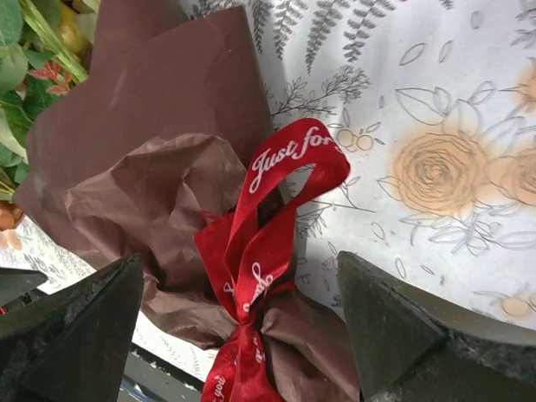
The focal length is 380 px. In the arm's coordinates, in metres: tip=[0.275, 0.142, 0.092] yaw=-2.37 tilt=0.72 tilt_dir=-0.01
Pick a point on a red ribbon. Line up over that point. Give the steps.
Red ribbon: at (244, 251)
Where the gripper would land: (288, 219)
Gap right in the image ≈ -0.017 m
Gap up in the image ≈ -0.017 m
Image right, in the arm's axes = (cos(yaw), sin(yaw)) = (cos(-2.37), sin(-2.37)) = (-0.717, -0.697)
Image up, in the arm's axes = (-sin(yaw), cos(yaw)) = (0.697, -0.717)
Move = gap right × image right + gap up × image up = -0.017 × (-0.717, -0.697) + (-0.017) × (0.697, -0.717) = (0.000, 0.024) m
New position = tip + move = (0.275, 0.142) + (0.000, 0.024) = (0.275, 0.166) m
Distance to move = √(0.000² + 0.024²) = 0.024 m
Lined up before the move (within 0.02 m)? 0.024 ≥ 0.02, so no
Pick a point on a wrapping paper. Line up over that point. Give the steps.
Wrapping paper: at (137, 164)
Where the gripper would land: (288, 219)
Gap right in the image ≈ -0.072 m
Gap up in the image ≈ 0.025 m
Image right, in the arm's axes = (cos(yaw), sin(yaw)) = (cos(-2.37), sin(-2.37)) = (-0.717, -0.697)
Image up, in the arm's axes = (-sin(yaw), cos(yaw)) = (0.697, -0.717)
Move = gap right × image right + gap up × image up = -0.072 × (-0.717, -0.697) + 0.025 × (0.697, -0.717) = (0.069, 0.032) m
New position = tip + move = (0.275, 0.142) + (0.069, 0.032) = (0.344, 0.174) m
Distance to move = √(0.069² + 0.032²) = 0.076 m
Lined up before the move (within 0.02 m)? 0.076 ≥ 0.02, so no
